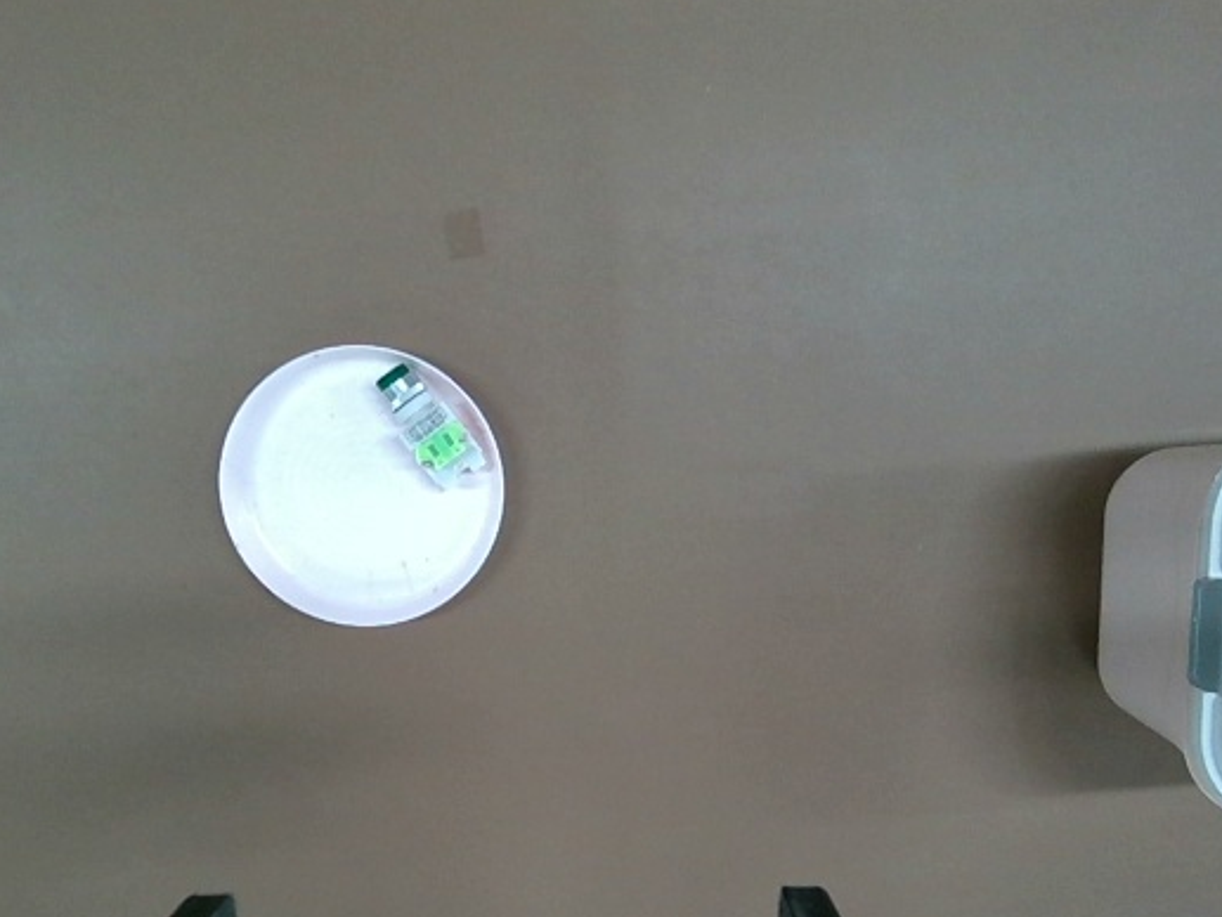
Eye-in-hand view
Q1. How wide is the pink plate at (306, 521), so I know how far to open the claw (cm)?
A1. 18.7 centimeters.

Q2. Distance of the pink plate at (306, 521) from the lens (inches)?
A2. 24.3 inches.

